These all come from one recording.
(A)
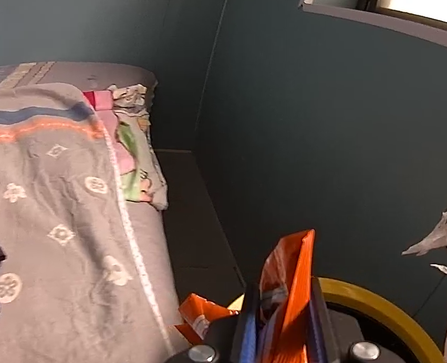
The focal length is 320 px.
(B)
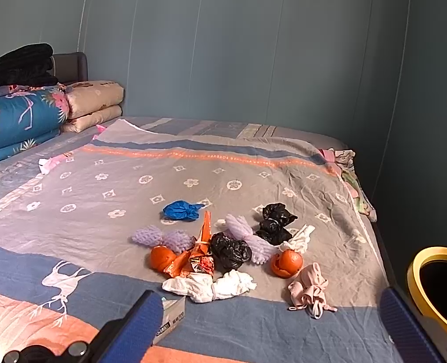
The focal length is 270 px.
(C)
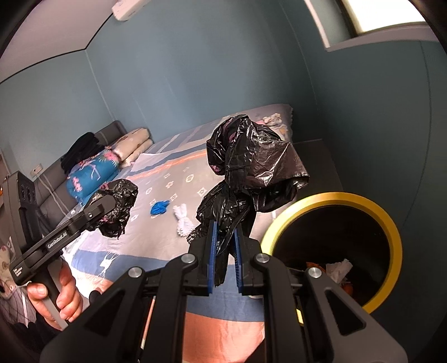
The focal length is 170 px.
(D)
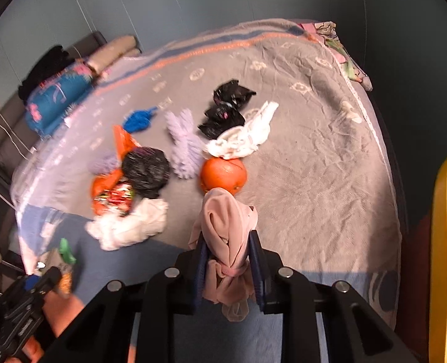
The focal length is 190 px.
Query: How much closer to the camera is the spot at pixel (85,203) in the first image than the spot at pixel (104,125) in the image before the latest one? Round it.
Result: 166 cm.
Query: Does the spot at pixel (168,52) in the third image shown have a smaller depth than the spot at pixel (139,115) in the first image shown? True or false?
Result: False.
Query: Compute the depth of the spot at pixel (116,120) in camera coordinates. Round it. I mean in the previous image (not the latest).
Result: About 221 cm.
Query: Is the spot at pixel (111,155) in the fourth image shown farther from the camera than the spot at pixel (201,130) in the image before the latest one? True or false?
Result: False.
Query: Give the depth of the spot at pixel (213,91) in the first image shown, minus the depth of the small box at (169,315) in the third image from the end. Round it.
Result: 118 cm.
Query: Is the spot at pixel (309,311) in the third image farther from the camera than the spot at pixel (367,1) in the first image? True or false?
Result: False.
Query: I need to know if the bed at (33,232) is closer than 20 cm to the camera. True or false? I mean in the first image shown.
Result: False.
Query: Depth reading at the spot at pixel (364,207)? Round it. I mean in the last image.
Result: About 15 cm.
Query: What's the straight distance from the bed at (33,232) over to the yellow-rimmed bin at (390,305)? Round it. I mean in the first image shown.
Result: About 50 cm.
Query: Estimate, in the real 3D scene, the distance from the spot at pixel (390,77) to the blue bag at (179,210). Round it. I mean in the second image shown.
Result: About 167 cm.
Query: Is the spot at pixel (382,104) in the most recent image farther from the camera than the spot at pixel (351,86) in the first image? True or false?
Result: True.
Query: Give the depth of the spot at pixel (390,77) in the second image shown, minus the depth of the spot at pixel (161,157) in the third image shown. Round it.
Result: 30 cm.
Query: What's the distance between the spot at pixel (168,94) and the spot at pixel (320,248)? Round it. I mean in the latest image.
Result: About 47 cm.
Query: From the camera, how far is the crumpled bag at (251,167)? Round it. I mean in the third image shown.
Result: About 11 cm.
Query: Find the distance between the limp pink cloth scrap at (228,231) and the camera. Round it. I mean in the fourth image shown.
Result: About 10 cm.
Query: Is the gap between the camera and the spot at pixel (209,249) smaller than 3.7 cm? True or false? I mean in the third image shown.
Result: False.
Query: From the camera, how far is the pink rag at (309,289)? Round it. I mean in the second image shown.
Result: About 37 cm.
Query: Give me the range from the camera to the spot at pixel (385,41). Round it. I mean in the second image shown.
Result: About 141 cm.
